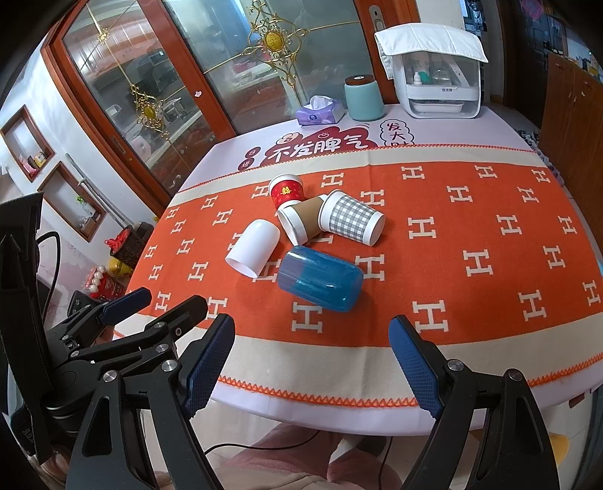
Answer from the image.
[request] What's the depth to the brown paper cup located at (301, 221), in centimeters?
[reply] The camera is 37.1 centimeters from the brown paper cup located at (301, 221).
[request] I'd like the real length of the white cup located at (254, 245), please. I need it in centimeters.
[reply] Somewhere around 10.8 centimeters.
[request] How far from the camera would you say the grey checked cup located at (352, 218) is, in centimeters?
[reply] Roughly 34.6 centimeters from the viewpoint.
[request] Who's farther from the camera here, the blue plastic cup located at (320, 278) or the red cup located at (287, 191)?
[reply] I'd go with the red cup.
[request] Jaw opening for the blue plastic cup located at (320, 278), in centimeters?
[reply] Around 7.0 centimeters across.
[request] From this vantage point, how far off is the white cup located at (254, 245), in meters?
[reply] 0.389 meters, roughly.
